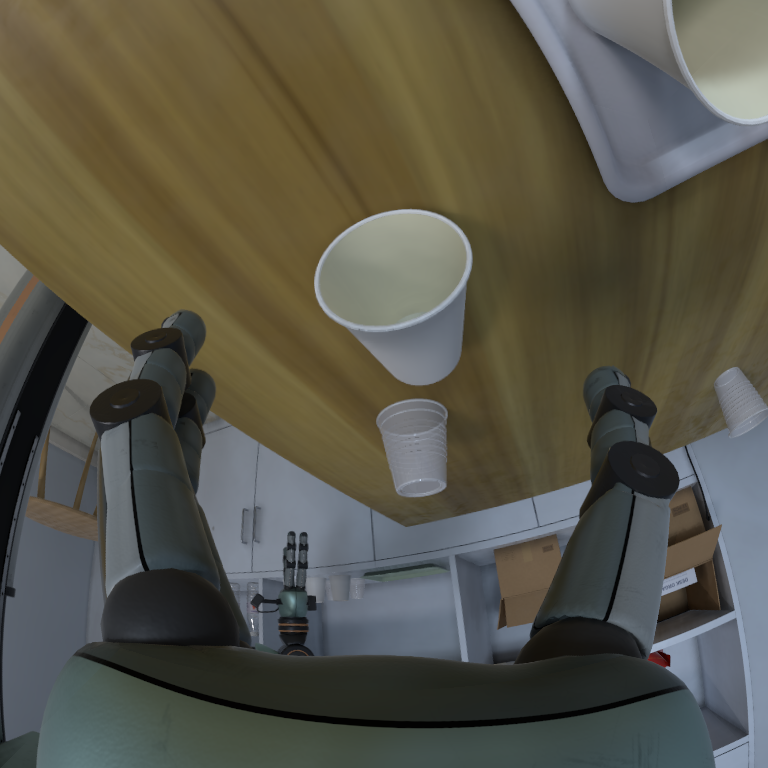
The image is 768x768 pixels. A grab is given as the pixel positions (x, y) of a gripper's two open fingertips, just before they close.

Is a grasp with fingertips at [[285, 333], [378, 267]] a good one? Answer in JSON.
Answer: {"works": false, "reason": "finger_hits_object"}

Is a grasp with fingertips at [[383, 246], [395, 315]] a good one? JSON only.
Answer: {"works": true}

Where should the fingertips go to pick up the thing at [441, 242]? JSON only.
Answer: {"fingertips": [[391, 259], [401, 300]]}

